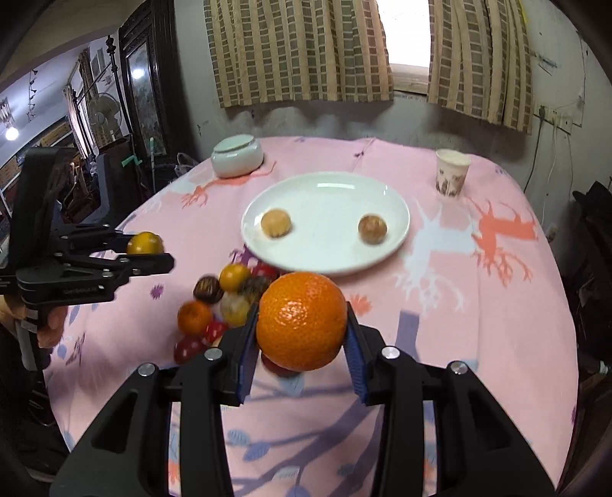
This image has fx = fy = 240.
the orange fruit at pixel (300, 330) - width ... 0.037 metres.
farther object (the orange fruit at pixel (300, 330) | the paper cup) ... The paper cup.
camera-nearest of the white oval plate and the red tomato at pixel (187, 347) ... The red tomato.
